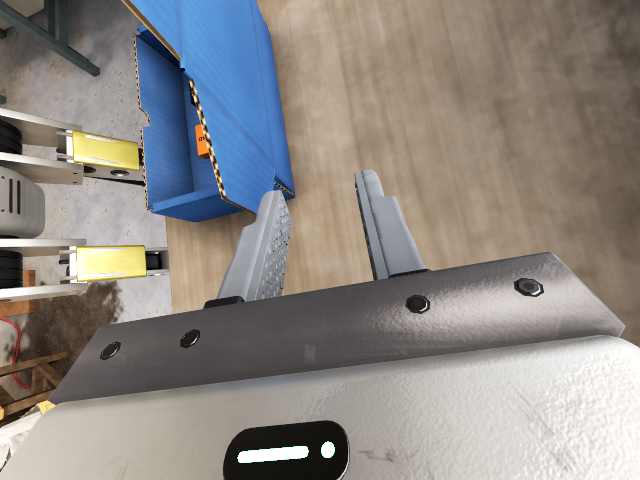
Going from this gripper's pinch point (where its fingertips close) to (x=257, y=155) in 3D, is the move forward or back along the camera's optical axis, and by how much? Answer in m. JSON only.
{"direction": "forward", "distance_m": 0.075}

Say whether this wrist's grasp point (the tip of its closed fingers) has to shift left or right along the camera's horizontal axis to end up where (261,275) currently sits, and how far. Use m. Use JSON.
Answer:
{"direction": "left", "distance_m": 0.021}

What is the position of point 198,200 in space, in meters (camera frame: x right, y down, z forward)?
(-0.120, -0.039, 0.289)

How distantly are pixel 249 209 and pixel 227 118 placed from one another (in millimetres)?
58

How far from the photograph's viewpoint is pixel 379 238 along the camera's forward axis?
0.319 ft

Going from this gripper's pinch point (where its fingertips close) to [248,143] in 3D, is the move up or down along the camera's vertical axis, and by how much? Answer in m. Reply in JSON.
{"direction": "up", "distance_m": 0.048}

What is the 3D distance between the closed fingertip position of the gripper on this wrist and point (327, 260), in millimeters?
172

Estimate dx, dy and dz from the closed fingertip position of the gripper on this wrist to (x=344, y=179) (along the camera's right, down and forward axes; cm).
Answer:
(2.6, -4.5, 17.1)

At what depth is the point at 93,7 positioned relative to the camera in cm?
163.7

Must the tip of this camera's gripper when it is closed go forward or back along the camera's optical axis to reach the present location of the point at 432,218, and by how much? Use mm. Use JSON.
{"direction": "forward", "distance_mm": 141}

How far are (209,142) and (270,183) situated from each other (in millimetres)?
92

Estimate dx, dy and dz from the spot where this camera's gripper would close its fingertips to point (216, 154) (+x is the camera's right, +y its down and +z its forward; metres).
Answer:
(-0.057, -0.025, 0.007)

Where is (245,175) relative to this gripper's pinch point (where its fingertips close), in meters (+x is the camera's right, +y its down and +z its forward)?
(-0.050, -0.021, 0.043)

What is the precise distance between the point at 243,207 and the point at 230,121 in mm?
56

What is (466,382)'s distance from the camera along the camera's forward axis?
45mm

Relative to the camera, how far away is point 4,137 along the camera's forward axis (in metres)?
0.524

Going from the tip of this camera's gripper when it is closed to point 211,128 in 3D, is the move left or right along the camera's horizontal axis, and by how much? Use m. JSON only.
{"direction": "left", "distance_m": 0.060}

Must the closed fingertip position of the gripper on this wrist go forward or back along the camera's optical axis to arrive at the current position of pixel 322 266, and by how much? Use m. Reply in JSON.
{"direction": "forward", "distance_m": 0.167}

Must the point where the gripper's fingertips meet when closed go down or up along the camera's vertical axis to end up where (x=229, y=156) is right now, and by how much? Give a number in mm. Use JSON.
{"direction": "up", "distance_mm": 28}

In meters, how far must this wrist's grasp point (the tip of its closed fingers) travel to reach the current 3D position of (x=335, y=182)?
0.179
